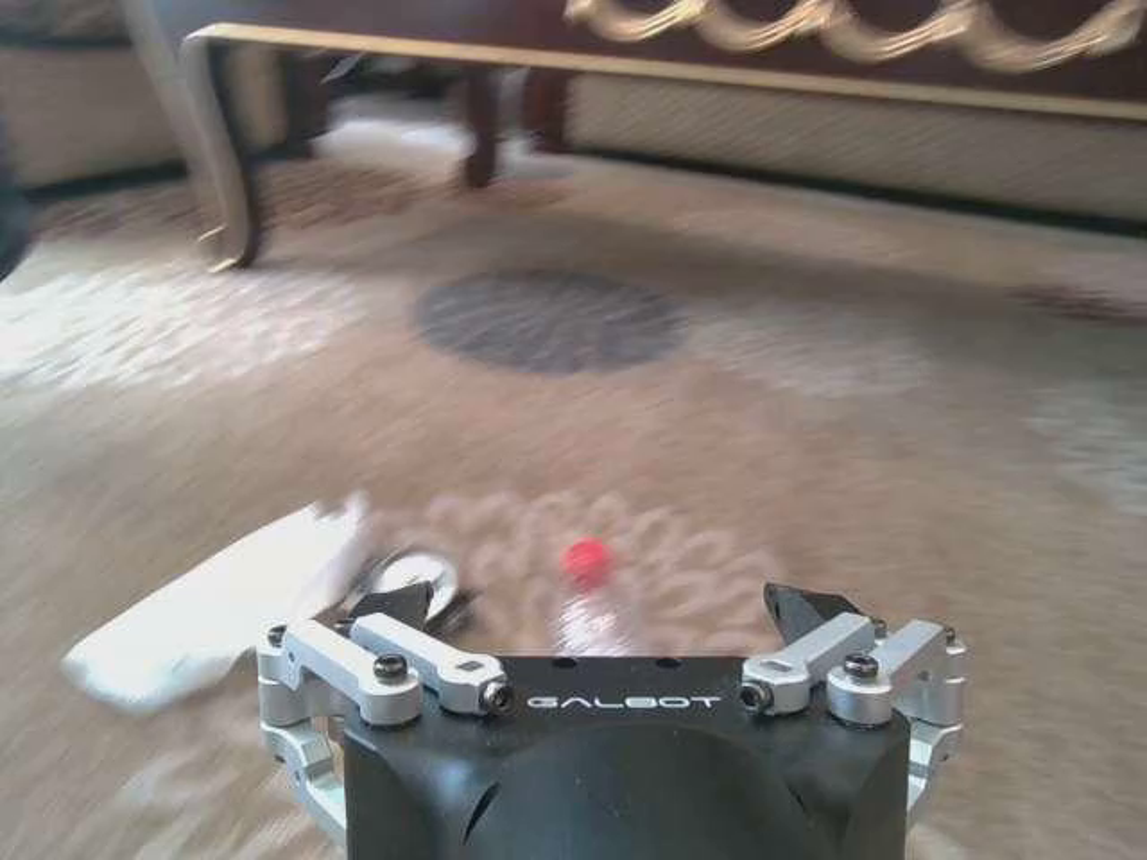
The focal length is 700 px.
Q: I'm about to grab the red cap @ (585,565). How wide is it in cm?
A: 3.4 cm or so.
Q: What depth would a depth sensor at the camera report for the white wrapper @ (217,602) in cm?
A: 46.3 cm or so.
